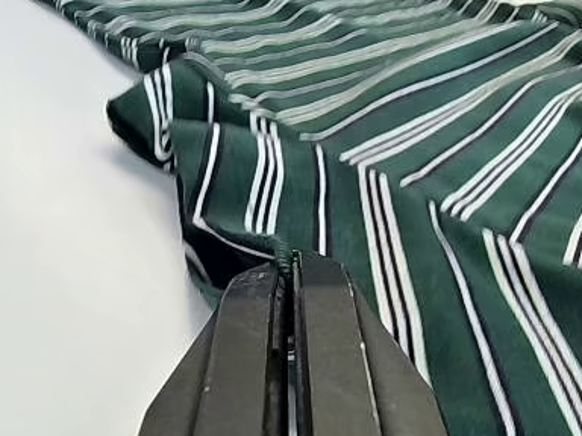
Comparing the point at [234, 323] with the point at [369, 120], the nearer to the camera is the point at [234, 323].
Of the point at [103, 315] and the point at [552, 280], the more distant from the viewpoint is the point at [552, 280].
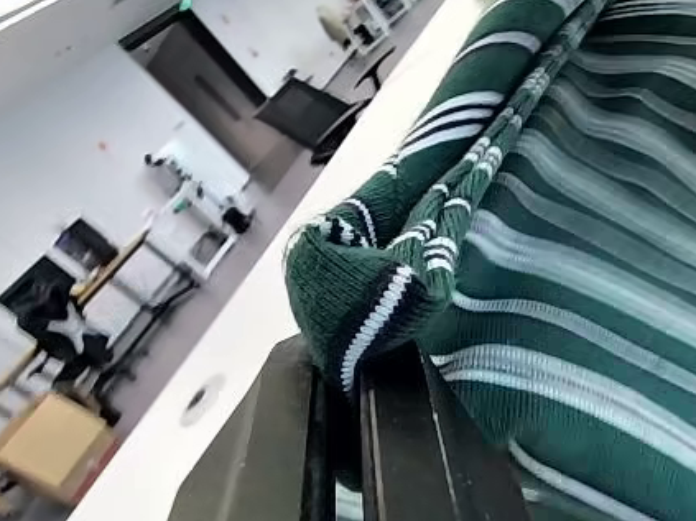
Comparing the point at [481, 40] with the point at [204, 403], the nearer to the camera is the point at [481, 40].
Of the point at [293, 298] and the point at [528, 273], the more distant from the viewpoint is the point at [528, 273].
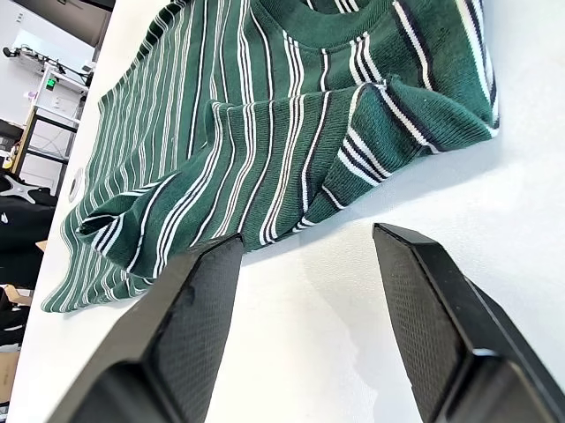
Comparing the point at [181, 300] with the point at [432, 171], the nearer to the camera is the point at [181, 300].
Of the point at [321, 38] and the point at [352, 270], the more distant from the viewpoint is the point at [321, 38].
